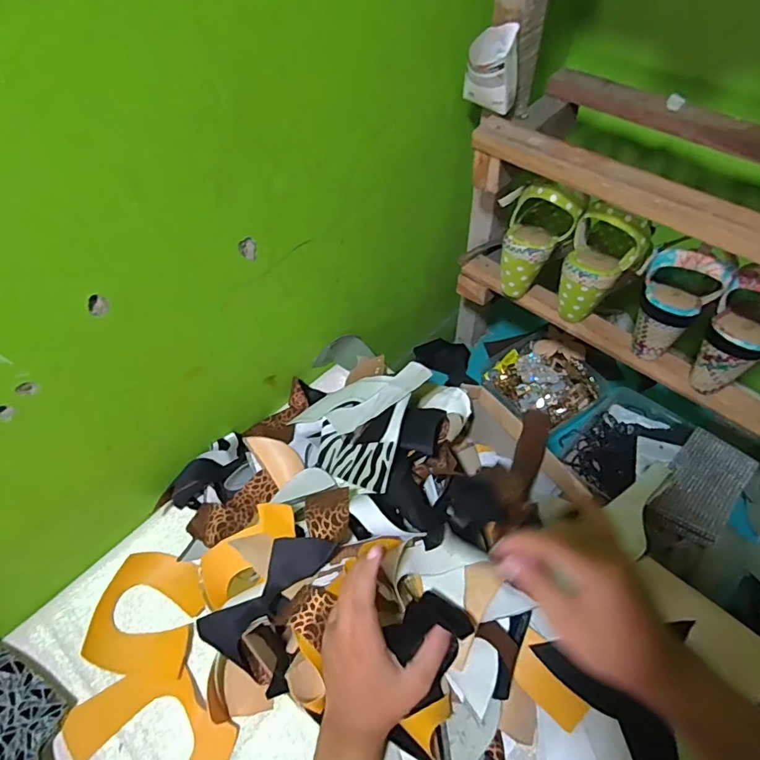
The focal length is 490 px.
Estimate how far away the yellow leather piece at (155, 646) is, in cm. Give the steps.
Edges: (164, 553), (122, 675)
Actual size across the line of sight ≈ 14.2 cm
Size in pixels = √((164 - 122)² + (675 - 553)²) = 129 px
Distance from the camera = focal length × actual size / size in pixels = 490 × 14.2 / 129 = 53.9 cm
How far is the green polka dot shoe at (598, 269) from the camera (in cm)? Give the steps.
Edges: (620, 209), (572, 323)
Actual size across the line of sight ≈ 14.9 cm
Size in pixels = √((620 - 572)² + (323 - 209)²) = 124 px
Distance from the camera = focal length × actual size / size in pixels = 490 × 14.9 / 124 = 58.9 cm
